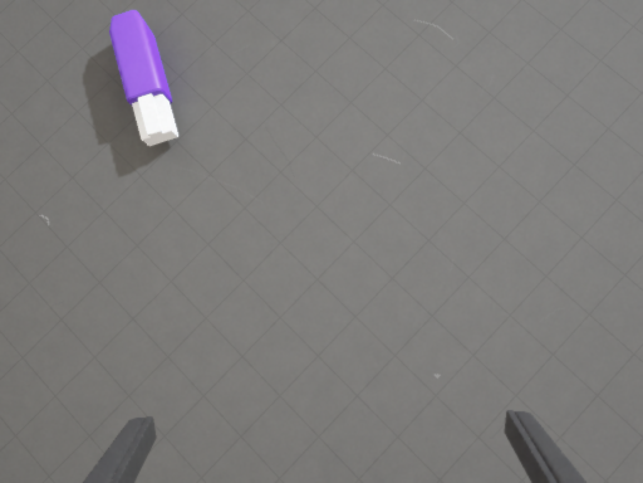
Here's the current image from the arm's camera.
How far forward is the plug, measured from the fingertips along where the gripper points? 8.6 cm
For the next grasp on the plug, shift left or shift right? Left
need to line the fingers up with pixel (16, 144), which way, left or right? Left
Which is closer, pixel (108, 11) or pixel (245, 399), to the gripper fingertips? Pixel (245, 399)
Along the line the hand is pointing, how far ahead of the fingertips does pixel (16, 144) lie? 9.1 cm
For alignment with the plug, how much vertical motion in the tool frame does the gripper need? Up by 8.0 cm
